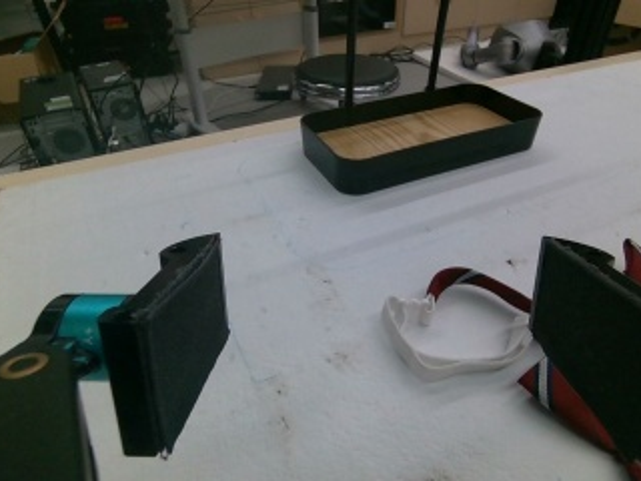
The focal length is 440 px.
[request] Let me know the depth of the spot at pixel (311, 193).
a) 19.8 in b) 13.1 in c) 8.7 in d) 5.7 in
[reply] b)
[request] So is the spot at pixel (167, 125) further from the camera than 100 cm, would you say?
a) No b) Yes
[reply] b)
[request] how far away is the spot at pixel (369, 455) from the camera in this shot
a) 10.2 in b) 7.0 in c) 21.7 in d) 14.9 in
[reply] b)
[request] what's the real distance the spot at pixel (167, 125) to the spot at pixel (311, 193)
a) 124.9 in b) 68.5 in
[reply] b)
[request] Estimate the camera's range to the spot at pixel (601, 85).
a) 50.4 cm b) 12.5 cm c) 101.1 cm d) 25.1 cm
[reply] a)
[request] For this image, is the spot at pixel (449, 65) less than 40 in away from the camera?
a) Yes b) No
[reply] b)
